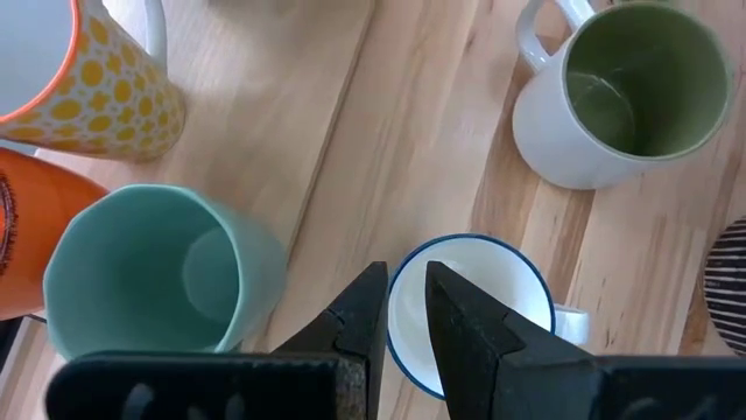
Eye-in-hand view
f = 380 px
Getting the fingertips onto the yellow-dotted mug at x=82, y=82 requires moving 14.3 cm to the left, 5.4 cm up and 8.1 cm forward.
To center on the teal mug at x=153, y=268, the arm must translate left.
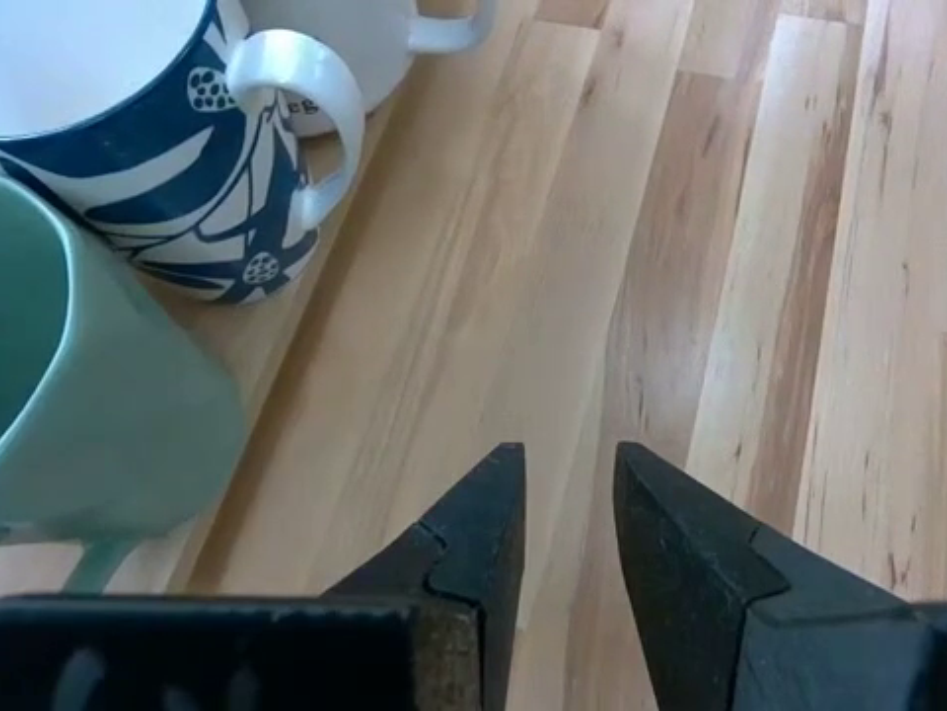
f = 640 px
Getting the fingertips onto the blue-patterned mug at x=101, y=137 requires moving 11.0 cm to the left, 5.4 cm up and 6.3 cm forward.
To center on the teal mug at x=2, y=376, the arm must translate left.
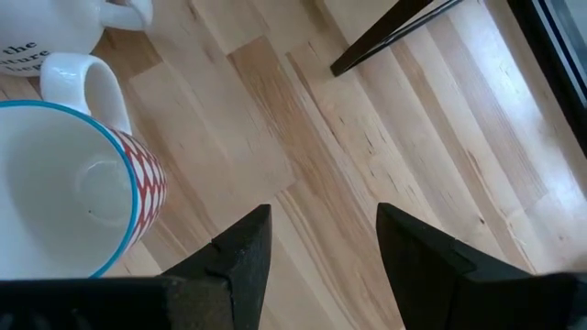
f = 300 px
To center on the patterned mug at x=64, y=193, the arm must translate left.
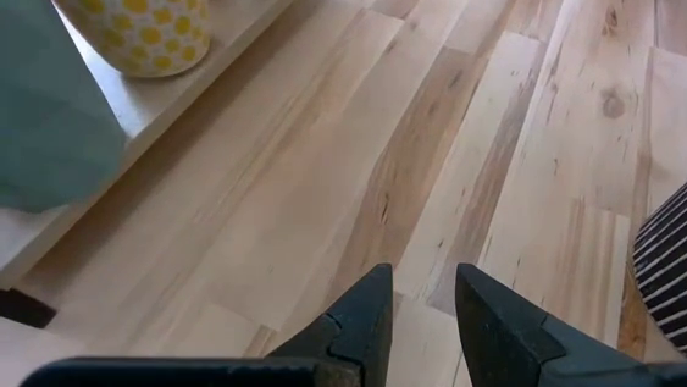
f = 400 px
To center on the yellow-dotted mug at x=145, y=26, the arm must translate left.
